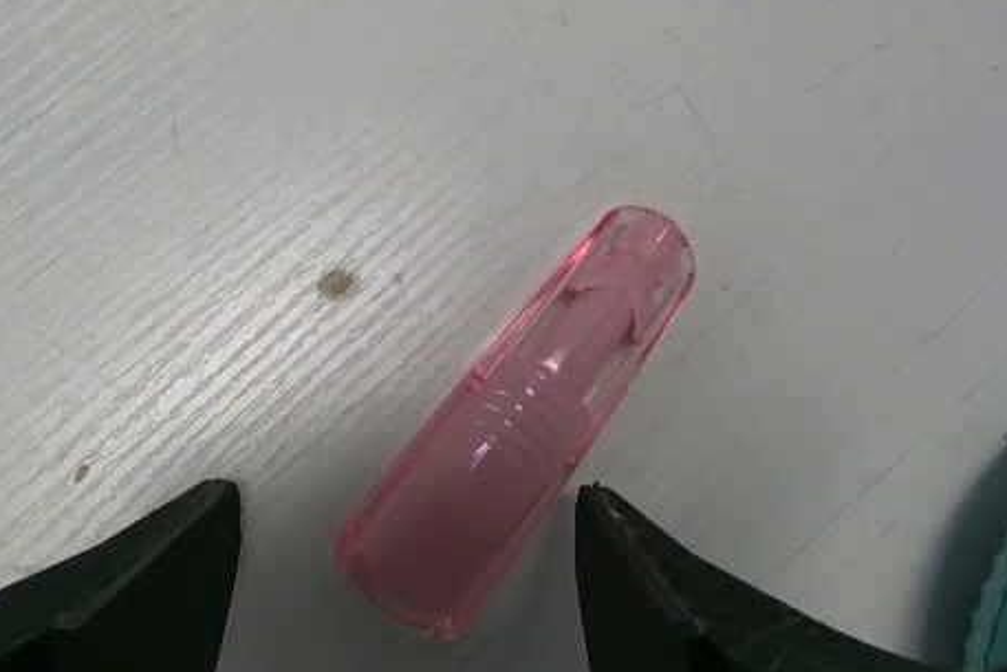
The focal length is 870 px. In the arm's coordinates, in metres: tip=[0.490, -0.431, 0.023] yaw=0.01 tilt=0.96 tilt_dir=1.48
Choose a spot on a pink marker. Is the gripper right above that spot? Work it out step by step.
Pink marker: pixel (455, 512)
Going straight down, the gripper lands at: (403, 502)
Offset right in the picture ≈ 0.008 m
Offset up in the picture ≈ -0.001 m
Picture right, in the arm's axes = (cos(yaw), sin(yaw)) = (cos(0.01), sin(0.01)) = (1.000, 0.010)
Picture up, in the arm's axes = (-sin(yaw), cos(yaw)) = (-0.010, 1.000)
Move = offset right × picture right + offset up × picture up = 0.008 × (1.000, 0.010) + (-0.001) × (-0.010, 1.000) = (0.008, -0.001) m
Target = tip + move = (0.490, -0.431) + (0.008, -0.001) = (0.498, -0.432) m
Distance to move = √(0.008² + (-0.001)²) = 0.008 m
Lined up (within 0.02 m)? 0.008 < 0.02, so yes
